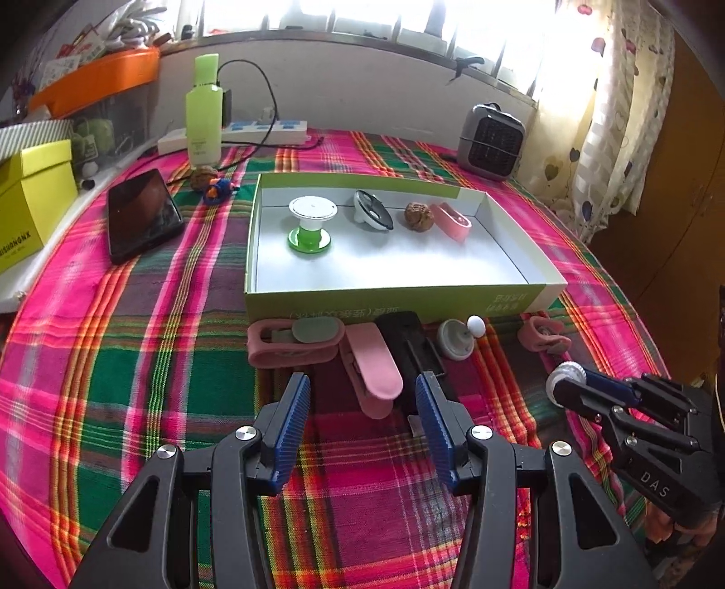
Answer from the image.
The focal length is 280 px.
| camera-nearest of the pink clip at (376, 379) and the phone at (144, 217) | The pink clip. |
